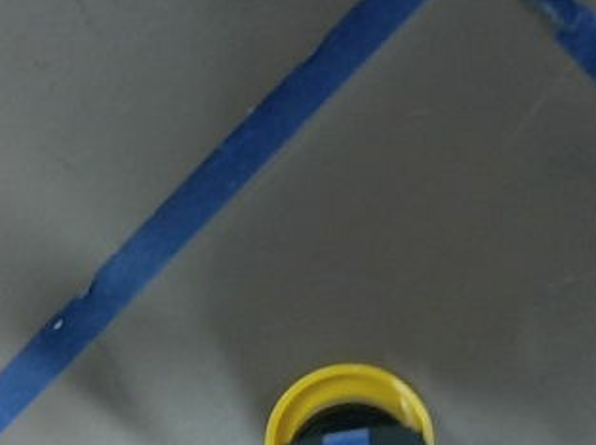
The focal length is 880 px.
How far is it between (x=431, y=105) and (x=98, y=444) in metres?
0.109

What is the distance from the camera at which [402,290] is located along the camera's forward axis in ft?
0.660

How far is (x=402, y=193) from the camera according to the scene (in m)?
0.199

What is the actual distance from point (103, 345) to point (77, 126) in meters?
0.050

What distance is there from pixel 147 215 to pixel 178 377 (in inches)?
1.50

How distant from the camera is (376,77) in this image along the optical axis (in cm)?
19.6

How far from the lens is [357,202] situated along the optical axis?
0.653 ft

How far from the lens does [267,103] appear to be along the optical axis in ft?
0.645

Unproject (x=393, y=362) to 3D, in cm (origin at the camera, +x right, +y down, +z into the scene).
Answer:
(2.2, 3.3, 20.3)

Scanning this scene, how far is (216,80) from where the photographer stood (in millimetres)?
196

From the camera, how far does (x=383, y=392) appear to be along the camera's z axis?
0.199 metres

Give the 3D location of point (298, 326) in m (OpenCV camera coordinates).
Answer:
(0.000, 0.024, 0.202)

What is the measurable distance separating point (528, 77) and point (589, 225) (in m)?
0.036

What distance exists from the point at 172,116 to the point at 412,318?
7.1 centimetres

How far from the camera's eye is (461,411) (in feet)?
0.671

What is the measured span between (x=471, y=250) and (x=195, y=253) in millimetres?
63

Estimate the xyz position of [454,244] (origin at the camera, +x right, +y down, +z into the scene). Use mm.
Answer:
(36, 5, 200)

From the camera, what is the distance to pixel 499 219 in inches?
7.85
